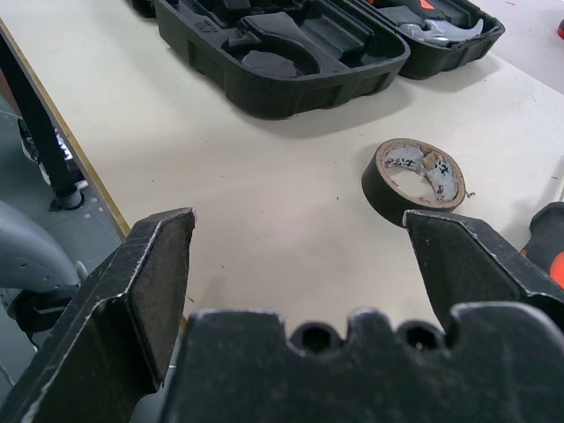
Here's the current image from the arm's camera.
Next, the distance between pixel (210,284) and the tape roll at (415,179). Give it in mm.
119
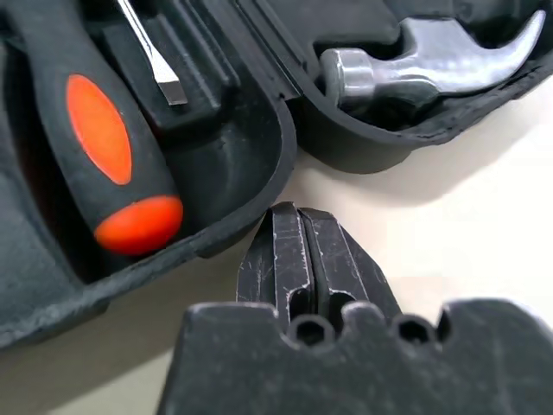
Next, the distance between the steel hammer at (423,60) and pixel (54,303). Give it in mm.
137
